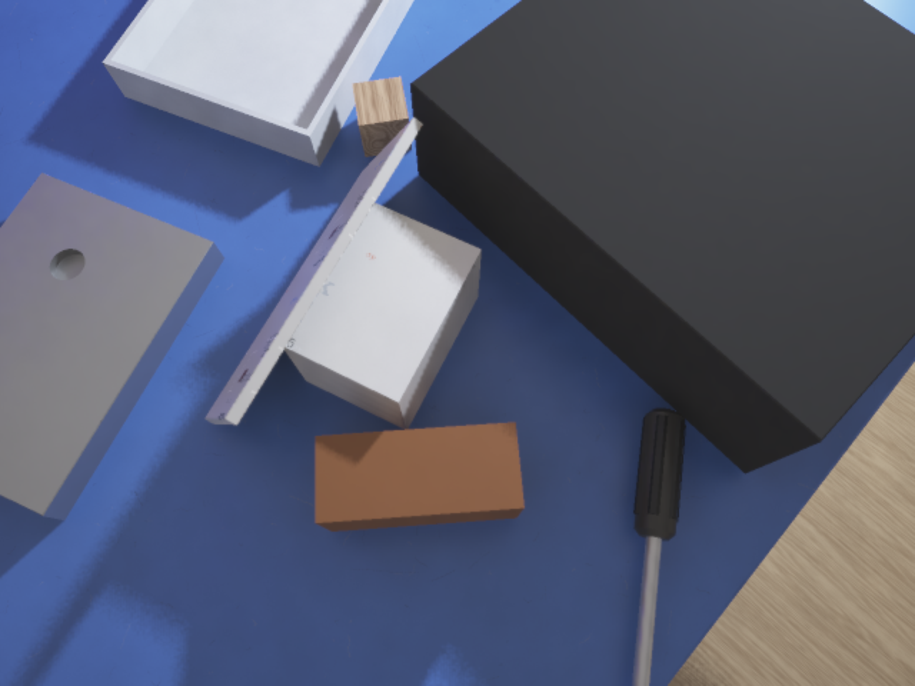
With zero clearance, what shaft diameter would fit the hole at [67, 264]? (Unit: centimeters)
2 centimeters.
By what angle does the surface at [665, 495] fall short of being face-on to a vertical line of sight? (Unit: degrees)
8 deg.
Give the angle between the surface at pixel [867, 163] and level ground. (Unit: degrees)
0 deg.
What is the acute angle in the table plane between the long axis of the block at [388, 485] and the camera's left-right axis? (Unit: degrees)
4 deg.
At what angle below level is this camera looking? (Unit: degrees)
70 deg.
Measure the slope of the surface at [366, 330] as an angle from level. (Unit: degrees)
0 deg.
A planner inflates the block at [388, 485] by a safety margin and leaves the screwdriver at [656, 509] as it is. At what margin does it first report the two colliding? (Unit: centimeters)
6 centimeters.
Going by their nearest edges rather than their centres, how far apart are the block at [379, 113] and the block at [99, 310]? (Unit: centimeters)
11 centimeters.
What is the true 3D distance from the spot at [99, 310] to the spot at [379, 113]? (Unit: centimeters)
19 centimeters.
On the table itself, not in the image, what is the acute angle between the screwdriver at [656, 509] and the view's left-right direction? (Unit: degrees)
79 deg.
